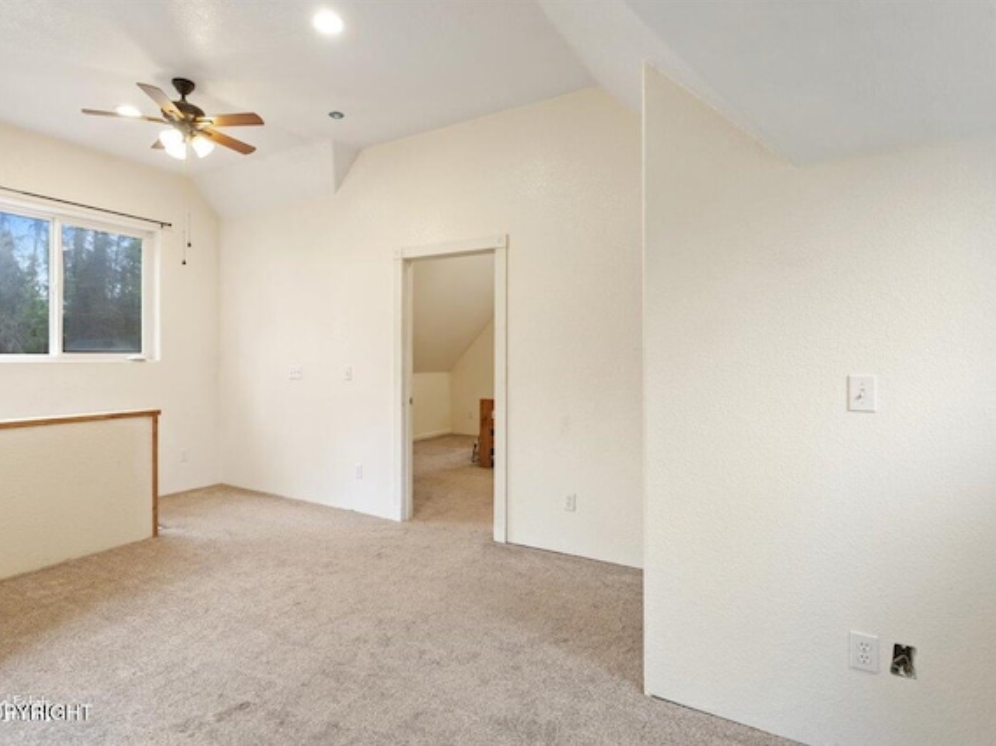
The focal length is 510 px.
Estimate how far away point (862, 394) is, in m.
1.56
